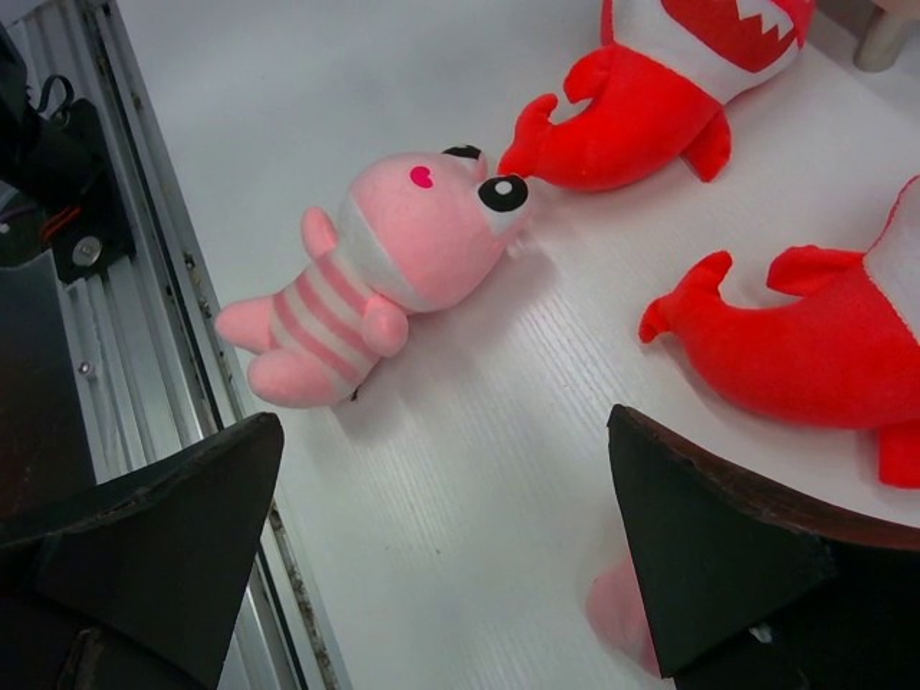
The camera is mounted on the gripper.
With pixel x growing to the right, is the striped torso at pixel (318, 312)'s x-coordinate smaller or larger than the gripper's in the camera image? smaller
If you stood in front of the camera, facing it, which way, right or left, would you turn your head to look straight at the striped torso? right
